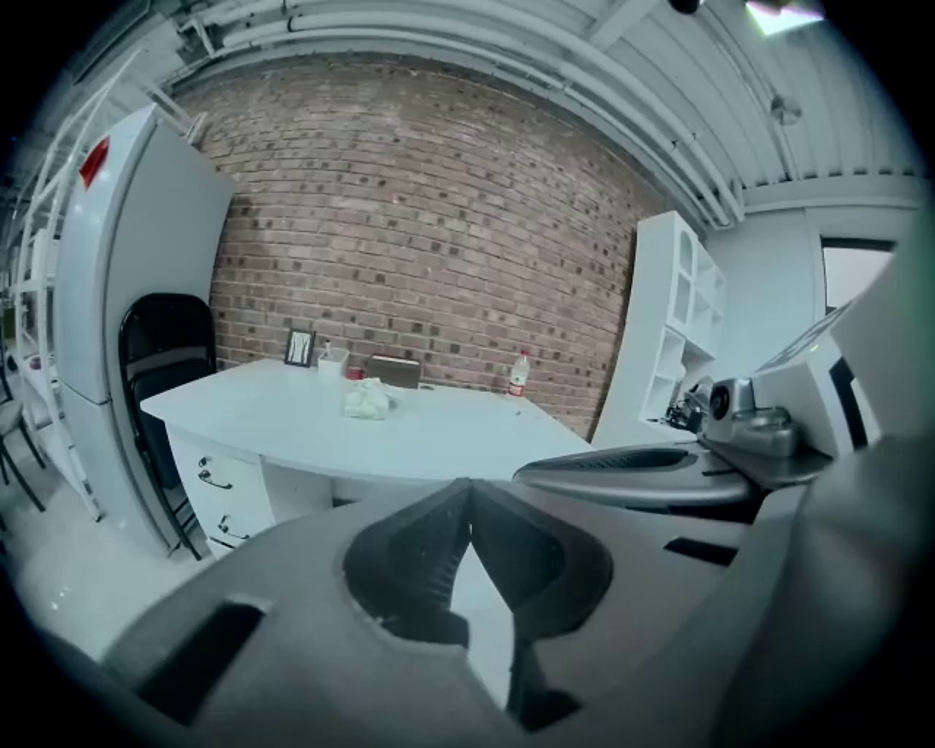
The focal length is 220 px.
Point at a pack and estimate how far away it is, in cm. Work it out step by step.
Position in the image: (363, 401)
Opposite edges: (345, 398), (389, 398)
Span in the image = 389 - 345 = 44 px
Physical span: about 10.6 cm
Distance from the camera = focal length * physical span / span in the image = 220 * 10.6 / 44 = 53.0 cm
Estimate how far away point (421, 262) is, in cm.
84.8
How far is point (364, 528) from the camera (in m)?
0.051
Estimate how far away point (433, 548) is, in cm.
7.1
